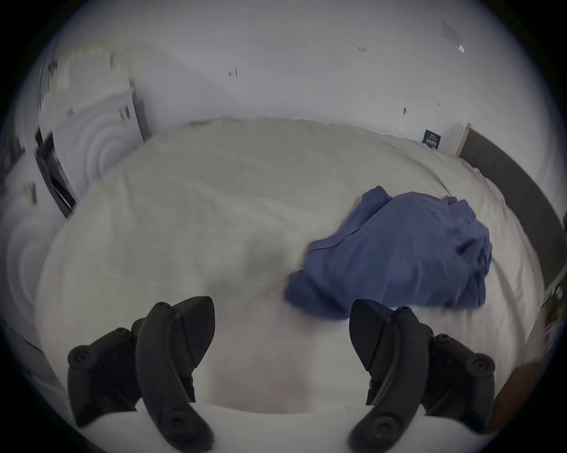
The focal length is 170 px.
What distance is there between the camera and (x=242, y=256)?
0.199m

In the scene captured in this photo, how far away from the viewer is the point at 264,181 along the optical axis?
0.987 ft

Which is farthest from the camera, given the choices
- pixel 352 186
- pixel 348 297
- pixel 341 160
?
pixel 341 160

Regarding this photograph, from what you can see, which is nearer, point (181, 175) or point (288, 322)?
point (288, 322)

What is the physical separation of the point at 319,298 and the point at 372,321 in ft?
0.281

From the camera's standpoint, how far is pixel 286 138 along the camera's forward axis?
1.552 ft

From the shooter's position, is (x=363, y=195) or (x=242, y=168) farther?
(x=242, y=168)

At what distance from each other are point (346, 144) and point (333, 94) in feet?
1.527

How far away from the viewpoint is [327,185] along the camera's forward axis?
0.986 feet

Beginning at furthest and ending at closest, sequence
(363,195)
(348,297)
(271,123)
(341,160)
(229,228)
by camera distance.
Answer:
(271,123), (341,160), (363,195), (229,228), (348,297)

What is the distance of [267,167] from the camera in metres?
0.339

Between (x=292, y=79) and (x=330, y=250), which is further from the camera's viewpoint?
(x=292, y=79)

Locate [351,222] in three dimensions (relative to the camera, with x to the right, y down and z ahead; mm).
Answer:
(95, -7, 225)

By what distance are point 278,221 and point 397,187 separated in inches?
11.27

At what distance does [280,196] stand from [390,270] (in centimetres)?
19.6

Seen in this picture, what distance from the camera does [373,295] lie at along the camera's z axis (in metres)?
0.138

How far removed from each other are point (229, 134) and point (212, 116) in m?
0.443

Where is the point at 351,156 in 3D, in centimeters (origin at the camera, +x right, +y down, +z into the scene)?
(18.1, -19.0, 40.4)

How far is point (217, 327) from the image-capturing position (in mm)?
143

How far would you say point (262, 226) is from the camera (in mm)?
230

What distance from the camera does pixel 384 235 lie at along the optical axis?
0.172 m

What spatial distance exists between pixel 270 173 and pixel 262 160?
0.066 meters

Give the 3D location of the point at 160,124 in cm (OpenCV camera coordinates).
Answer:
(-78.2, -65.3, 73.3)
